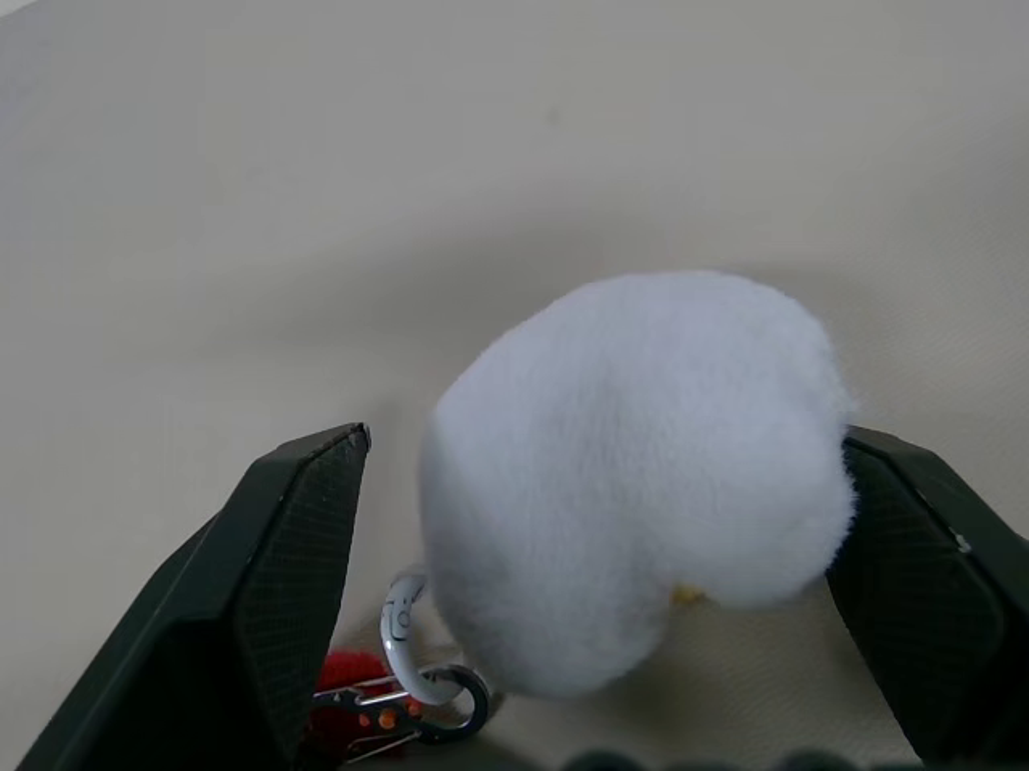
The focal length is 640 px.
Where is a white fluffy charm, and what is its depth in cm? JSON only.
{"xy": [635, 484], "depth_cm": 7.2}
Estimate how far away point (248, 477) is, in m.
0.074
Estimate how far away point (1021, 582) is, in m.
0.060
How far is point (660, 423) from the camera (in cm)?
7.3
